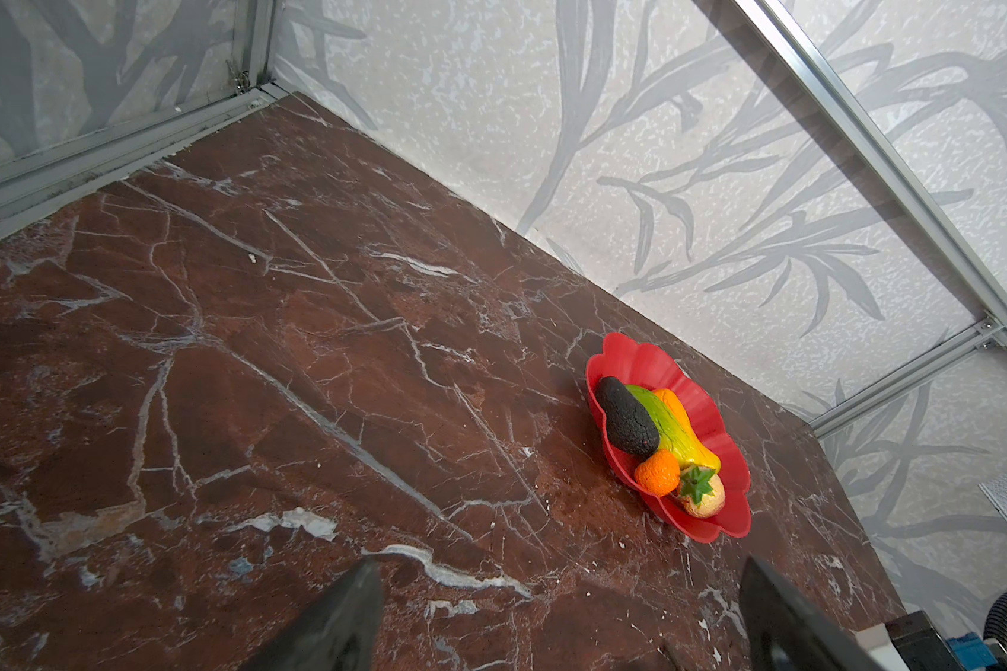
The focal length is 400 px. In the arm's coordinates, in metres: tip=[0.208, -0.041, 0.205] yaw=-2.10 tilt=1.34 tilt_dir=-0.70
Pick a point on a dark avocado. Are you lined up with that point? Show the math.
Dark avocado: at (630, 428)
Spot straight below the gripper: below the picture
Offset right in the picture ~ 0.212 m
Offset up in the picture ~ 0.233 m
Picture right, in the arm's axes = (cos(yaw), sin(yaw)) = (cos(-2.10), sin(-2.10)) = (-0.505, -0.863)
Picture up, in the arm's axes = (-sin(yaw), cos(yaw)) = (0.863, -0.505)
Move = offset right * picture right + offset up * picture up = 0.212 * (-0.505, -0.863) + 0.233 * (0.863, -0.505) = (0.094, -0.301) m
New position = tip + move = (0.208, -0.041) + (0.094, -0.301) = (0.302, -0.342) m
Length of the move = sqrt(0.094**2 + (-0.301)**2) = 0.315 m
Lined up (within 0.02 m)? 0.315 >= 0.02, so no
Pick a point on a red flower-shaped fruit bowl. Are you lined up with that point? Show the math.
Red flower-shaped fruit bowl: at (627, 359)
Spot straight below the gripper: below the picture
Offset right in the picture ~ 0.229 m
Offset up in the picture ~ 0.347 m
Picture right, in the arm's axes = (cos(yaw), sin(yaw)) = (cos(-2.10), sin(-2.10)) = (-0.505, -0.863)
Picture up, in the arm's axes = (-sin(yaw), cos(yaw)) = (0.863, -0.505)
Move = offset right * picture right + offset up * picture up = 0.229 * (-0.505, -0.863) + 0.347 * (0.863, -0.505) = (0.184, -0.373) m
New position = tip + move = (0.208, -0.041) + (0.184, -0.373) = (0.392, -0.414) m
Length of the move = sqrt(0.184**2 + (-0.373)**2) = 0.416 m
Lined up (within 0.02 m)? 0.416 >= 0.02, so no
